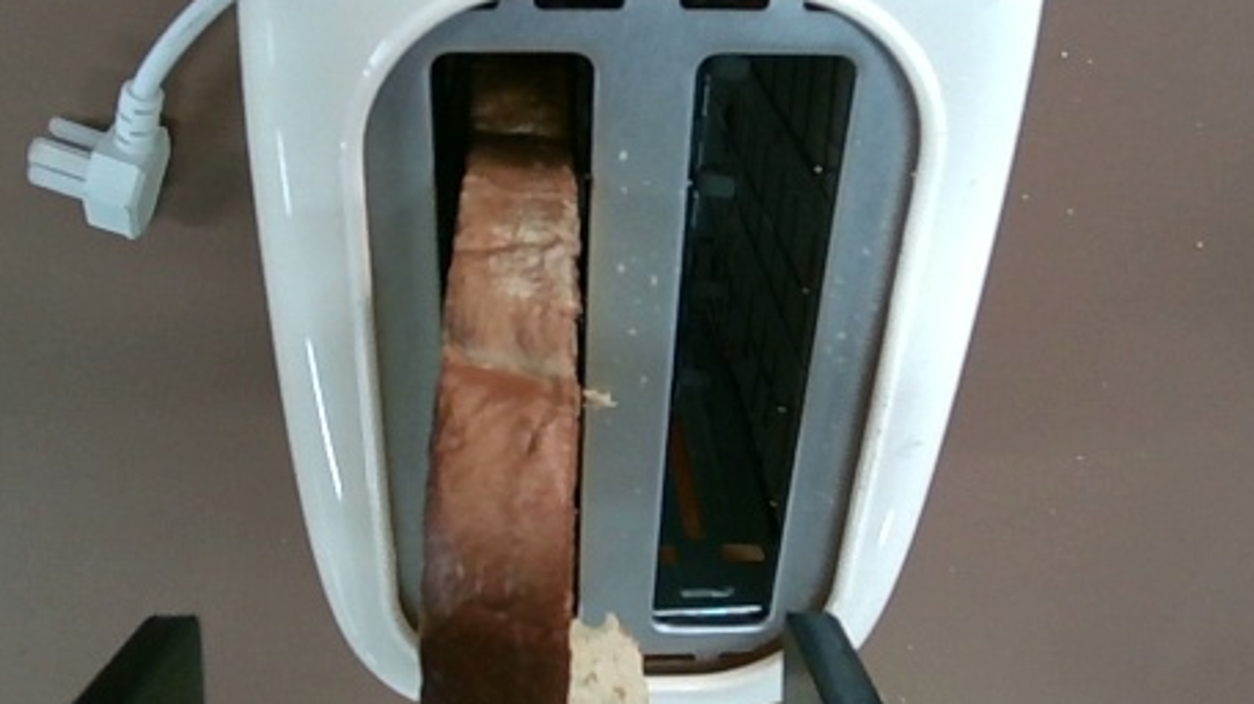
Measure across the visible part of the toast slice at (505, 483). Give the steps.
True size ≈ 1.8 cm
Opposite edges: (426, 480), (575, 487)
Size in the image = √((575 − 426)² + (487 − 480)²) = 149 px
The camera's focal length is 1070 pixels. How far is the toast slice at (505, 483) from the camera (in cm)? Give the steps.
Distance = focal length × true size / size in the image = 1070 × 1.8 / 149 = 12.9 cm
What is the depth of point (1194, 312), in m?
0.386
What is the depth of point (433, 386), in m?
0.191
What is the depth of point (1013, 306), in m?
0.382
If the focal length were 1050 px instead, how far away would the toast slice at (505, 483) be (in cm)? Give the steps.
Distance = focal length × true size / size in the image = 1050 × 1.8 / 149 = 12.7 cm
